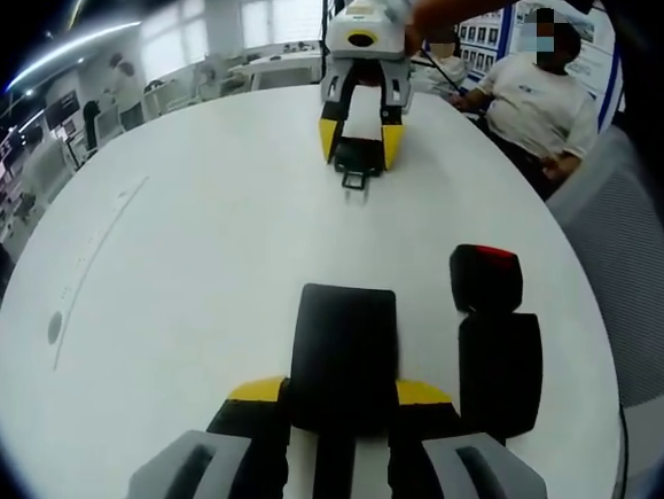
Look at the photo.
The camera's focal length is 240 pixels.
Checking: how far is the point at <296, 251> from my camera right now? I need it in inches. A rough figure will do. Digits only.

7

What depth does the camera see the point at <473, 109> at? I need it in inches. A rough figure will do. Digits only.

33

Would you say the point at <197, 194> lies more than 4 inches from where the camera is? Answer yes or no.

yes

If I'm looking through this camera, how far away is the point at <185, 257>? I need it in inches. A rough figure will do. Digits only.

7

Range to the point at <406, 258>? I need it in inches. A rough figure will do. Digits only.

7

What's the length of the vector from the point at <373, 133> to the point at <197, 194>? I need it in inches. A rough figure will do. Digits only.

10

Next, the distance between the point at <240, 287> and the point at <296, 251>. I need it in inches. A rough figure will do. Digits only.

2

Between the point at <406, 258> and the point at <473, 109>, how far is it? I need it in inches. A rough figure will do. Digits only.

43

